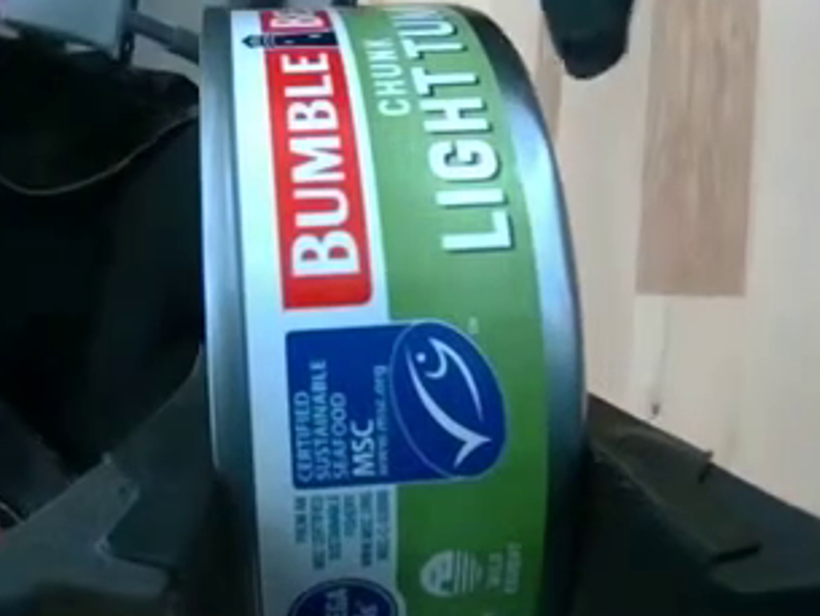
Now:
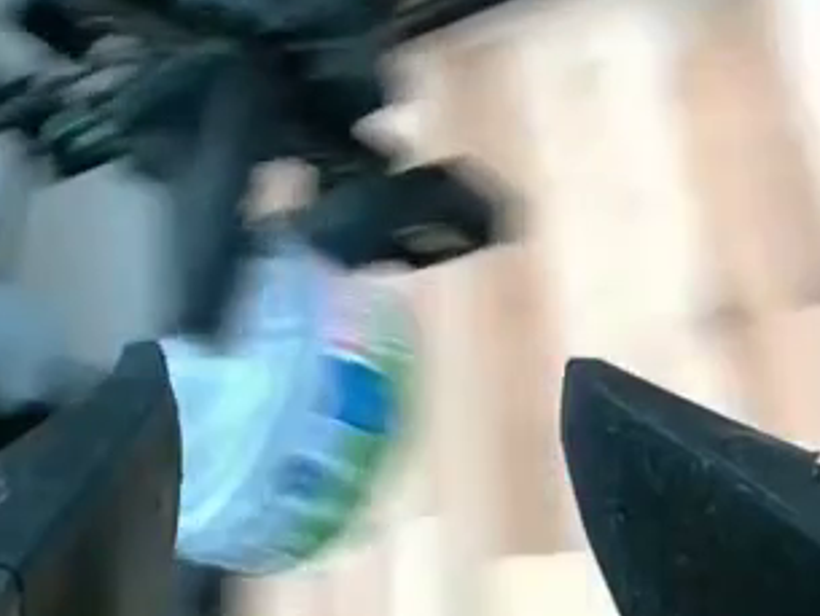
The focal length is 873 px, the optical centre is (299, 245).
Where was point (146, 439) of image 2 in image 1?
on the gripper
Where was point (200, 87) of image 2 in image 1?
moved
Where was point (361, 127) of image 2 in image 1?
out of view
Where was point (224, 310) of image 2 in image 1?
moved
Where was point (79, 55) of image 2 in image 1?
moved
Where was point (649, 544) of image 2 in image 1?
on the gripper
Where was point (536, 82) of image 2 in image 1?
out of view
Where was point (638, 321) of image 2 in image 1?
out of view
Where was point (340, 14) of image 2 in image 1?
out of view
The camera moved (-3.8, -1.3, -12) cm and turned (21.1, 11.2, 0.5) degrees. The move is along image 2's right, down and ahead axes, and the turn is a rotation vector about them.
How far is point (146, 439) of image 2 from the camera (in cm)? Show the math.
In image 1: it moves with the camera, so can't triangulate
Depth ≈ 8.6 cm
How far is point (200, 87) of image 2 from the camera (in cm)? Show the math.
In image 1: it moved, so can't triangulate
Depth ≈ 24.9 cm
